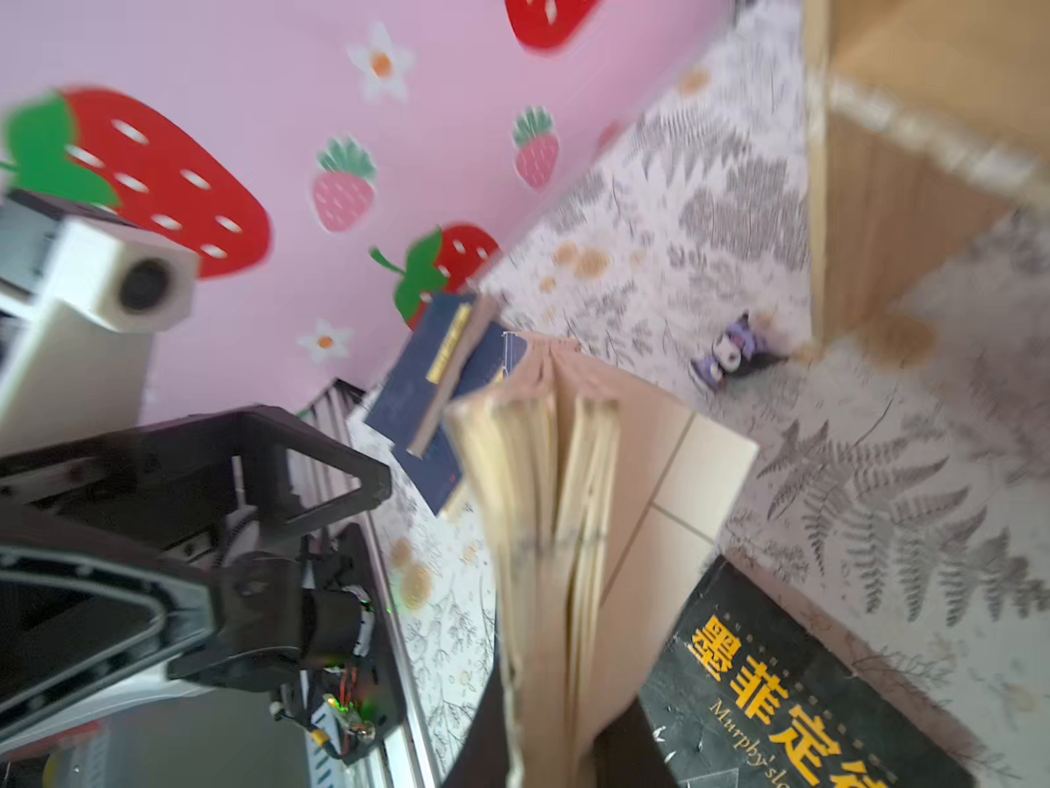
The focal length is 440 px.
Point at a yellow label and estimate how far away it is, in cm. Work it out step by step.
Pixel: (464, 310)
Endpoints: (431, 382), (468, 304)
Apparent size = √((468 − 431)² + (382 − 304)²) = 86 px
Actual size ≈ 9.3 cm
Depth = focal length × actual size / apparent size = 440 × 9.3 / 86 = 47.6 cm
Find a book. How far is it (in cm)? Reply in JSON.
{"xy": [758, 710], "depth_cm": 26.0}
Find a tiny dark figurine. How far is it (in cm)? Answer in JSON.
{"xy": [740, 354], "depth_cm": 33.0}
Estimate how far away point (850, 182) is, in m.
0.211
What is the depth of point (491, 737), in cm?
6.3
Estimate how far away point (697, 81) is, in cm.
50.8
